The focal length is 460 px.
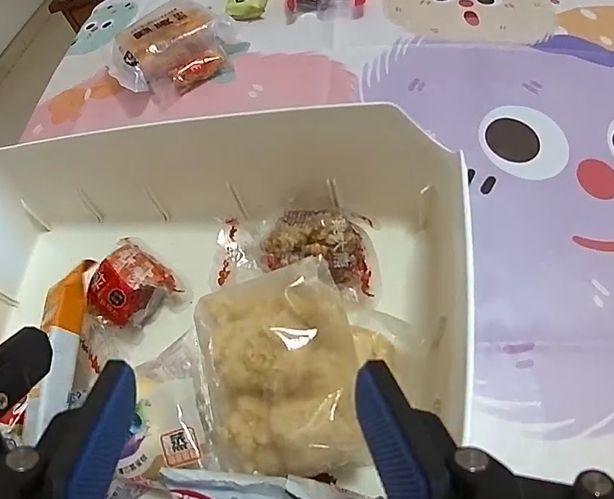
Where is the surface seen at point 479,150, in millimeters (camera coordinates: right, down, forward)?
(118, -65, 289)

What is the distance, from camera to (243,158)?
0.246 m

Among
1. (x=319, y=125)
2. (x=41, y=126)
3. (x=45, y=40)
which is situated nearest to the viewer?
(x=319, y=125)

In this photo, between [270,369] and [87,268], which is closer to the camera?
[270,369]

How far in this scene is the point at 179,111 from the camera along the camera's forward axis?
1.211 feet

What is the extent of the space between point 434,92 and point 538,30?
13.9 centimetres

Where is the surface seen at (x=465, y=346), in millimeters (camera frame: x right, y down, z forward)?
(54, 32, 146)

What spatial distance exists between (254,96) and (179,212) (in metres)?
0.127

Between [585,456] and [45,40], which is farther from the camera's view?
[45,40]

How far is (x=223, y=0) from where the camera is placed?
45.4 cm

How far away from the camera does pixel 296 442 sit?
167mm

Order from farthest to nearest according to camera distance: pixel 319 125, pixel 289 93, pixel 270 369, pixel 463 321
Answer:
pixel 289 93 → pixel 319 125 → pixel 270 369 → pixel 463 321

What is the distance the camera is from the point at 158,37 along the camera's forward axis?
364 millimetres

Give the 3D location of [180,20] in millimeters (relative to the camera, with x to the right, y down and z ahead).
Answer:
(-112, -215, 377)

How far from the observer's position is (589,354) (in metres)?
0.211

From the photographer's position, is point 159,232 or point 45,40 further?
point 45,40

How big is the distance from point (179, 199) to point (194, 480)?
0.186 metres

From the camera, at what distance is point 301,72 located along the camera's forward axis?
0.360m

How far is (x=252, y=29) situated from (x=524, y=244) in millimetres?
320

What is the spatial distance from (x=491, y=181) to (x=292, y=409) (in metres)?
0.192

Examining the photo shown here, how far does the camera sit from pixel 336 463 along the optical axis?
0.572 feet

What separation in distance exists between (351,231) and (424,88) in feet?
0.500

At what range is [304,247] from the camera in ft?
0.794
